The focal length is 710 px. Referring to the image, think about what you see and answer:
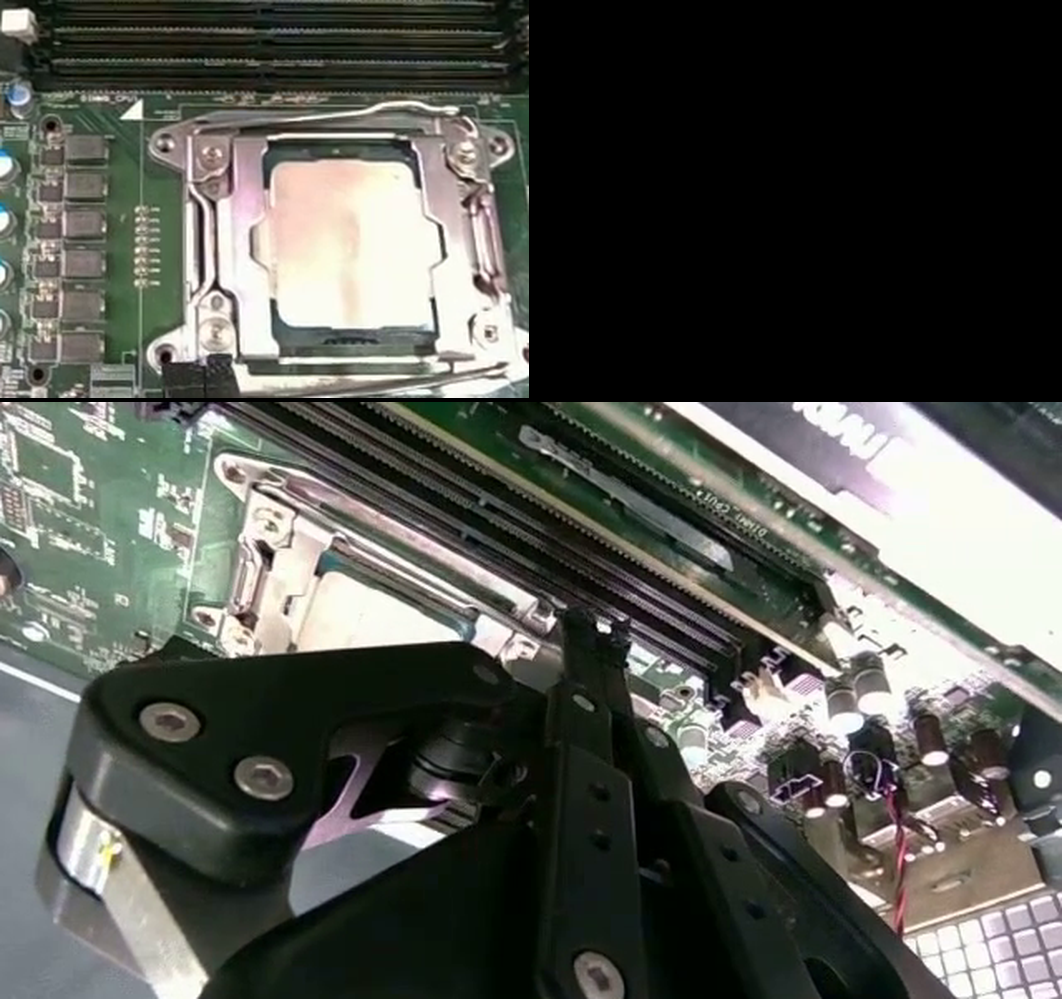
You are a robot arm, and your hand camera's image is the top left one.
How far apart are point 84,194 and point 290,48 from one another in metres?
0.073

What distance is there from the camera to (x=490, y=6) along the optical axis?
21.6 cm

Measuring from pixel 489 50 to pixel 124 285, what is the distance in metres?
0.124

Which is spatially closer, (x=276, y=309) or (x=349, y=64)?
(x=276, y=309)

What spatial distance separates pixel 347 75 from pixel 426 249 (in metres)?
0.053

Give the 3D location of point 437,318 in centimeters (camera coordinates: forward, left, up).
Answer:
(18.9, -4.3, -2.9)

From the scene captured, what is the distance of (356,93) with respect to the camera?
205mm

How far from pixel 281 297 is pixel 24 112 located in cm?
8.5

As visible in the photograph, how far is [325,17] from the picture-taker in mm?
207

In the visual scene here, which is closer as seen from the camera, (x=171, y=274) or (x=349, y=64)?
(x=171, y=274)

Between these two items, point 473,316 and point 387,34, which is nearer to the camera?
point 473,316

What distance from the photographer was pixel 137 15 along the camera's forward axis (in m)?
0.198

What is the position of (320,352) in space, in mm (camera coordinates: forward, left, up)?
(186, -13, -38)

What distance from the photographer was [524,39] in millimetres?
206

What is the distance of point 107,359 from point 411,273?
0.263 feet

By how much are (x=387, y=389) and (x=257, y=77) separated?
8.9cm

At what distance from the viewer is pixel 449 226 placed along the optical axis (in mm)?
195

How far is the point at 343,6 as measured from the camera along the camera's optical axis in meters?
0.210

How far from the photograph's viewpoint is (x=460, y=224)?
19.6cm

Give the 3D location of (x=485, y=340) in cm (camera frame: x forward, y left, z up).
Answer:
(19.0, -5.4, -3.4)

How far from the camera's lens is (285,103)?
20.2cm
